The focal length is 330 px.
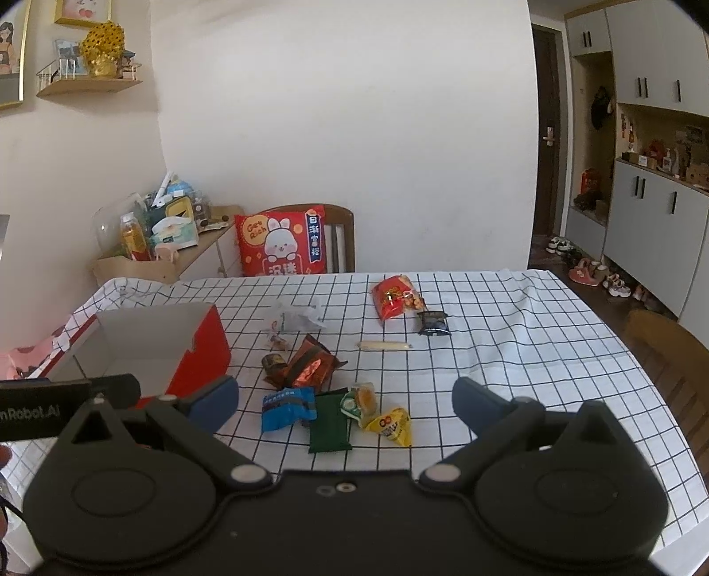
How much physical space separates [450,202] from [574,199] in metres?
2.14

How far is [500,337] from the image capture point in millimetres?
512

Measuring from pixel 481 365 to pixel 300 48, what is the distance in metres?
1.25

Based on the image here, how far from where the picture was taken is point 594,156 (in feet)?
7.27

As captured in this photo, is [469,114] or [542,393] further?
[469,114]

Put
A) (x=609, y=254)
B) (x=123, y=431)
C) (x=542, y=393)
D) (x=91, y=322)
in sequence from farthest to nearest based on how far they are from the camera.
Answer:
(x=609, y=254) → (x=91, y=322) → (x=542, y=393) → (x=123, y=431)

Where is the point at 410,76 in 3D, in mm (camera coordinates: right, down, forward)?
(236, -854, 1017)

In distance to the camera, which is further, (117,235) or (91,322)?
(117,235)

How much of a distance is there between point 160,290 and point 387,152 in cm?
94.3

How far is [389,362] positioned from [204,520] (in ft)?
1.53

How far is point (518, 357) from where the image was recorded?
1.542ft

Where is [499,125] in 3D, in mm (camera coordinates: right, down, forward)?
(605, -708, 1082)

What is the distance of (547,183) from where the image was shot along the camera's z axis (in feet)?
8.72

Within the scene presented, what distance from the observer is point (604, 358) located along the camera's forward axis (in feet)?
1.42

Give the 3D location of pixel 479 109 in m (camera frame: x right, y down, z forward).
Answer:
(0.516, -0.757, 1.057)

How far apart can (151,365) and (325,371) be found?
333mm

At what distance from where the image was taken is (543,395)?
0.40 m

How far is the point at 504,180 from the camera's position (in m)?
1.20

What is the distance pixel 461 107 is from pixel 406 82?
233 mm

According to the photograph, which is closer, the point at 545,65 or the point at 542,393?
the point at 542,393

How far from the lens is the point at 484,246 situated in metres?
1.34

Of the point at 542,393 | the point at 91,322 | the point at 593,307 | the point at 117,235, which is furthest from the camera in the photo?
the point at 593,307

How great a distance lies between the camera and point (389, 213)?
4.270ft
